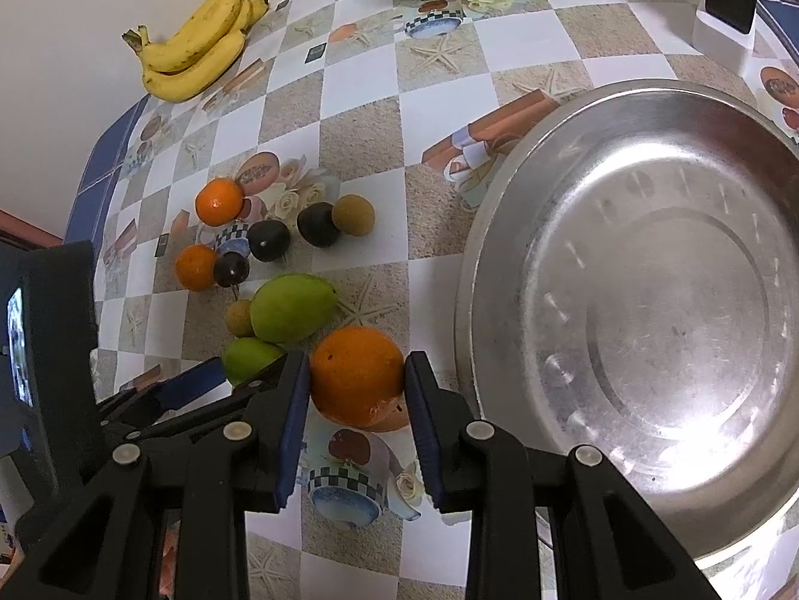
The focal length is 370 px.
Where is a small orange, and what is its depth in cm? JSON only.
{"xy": [220, 200], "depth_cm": 26.8}
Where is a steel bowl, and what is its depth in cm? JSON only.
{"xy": [646, 292], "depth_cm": 13.7}
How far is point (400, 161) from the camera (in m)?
0.227
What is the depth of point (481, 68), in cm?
21.3
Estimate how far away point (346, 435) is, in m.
0.193
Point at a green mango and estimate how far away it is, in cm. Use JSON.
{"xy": [289, 306], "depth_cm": 20.0}
